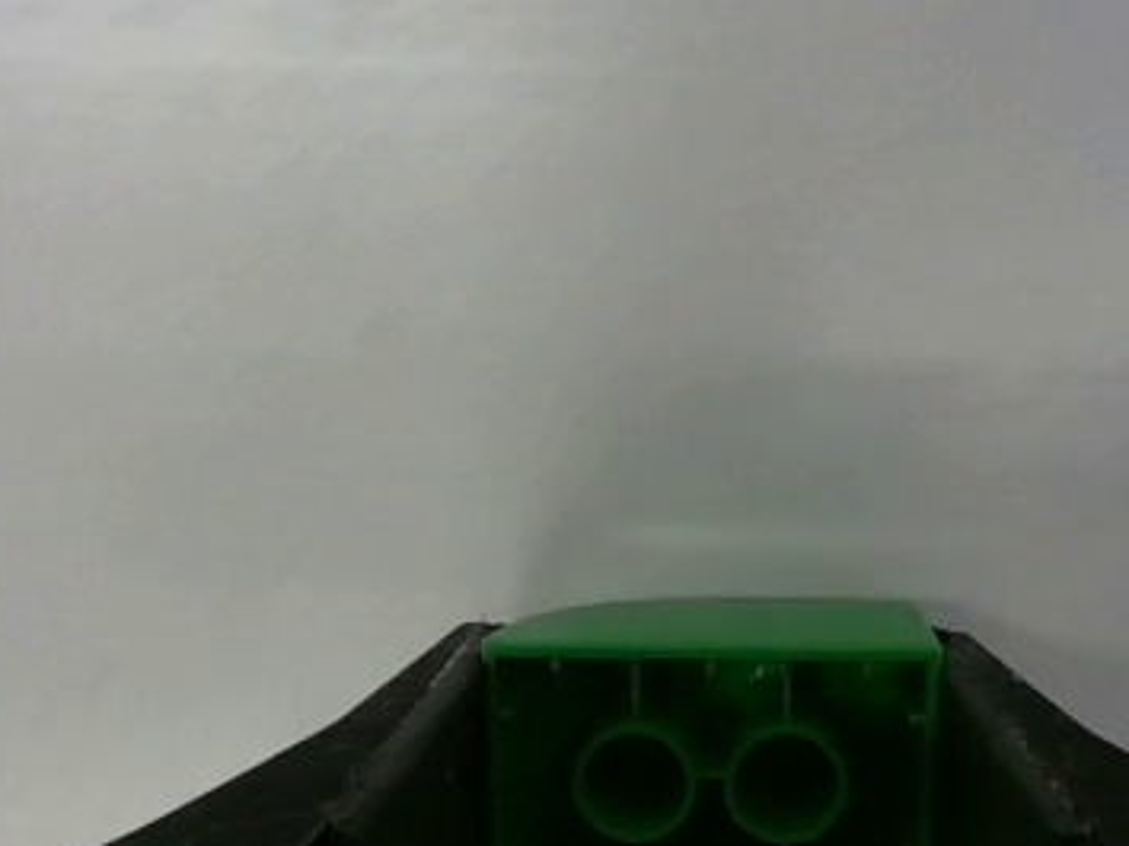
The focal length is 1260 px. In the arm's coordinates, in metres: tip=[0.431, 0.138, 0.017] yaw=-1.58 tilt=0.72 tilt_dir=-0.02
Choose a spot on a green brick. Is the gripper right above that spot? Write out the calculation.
Green brick: at (709, 764)
Spot straight below the gripper: (710, 656)
Gap right in the picture: about 0.000 m
Gap up in the picture: about -0.005 m
Picture right, in the arm's axes = (cos(yaw), sin(yaw)) = (cos(-1.58), sin(-1.58)) = (-0.009, -1.000)
Picture up, in the arm's axes = (-sin(yaw), cos(yaw)) = (1.000, -0.009)
Move = gap right * picture right + gap up * picture up = 0.000 * (-0.009, -1.000) + (-0.005) * (1.000, -0.009) = (-0.005, 0.000) m
New position = tip + move = (0.431, 0.138) + (-0.005, 0.000) = (0.426, 0.138) m
Distance to move = sqrt((-0.005)^2 + 0.000^2) = 0.005 m
Lined up (within 0.02 m)? 0.005 < 0.02, so yes
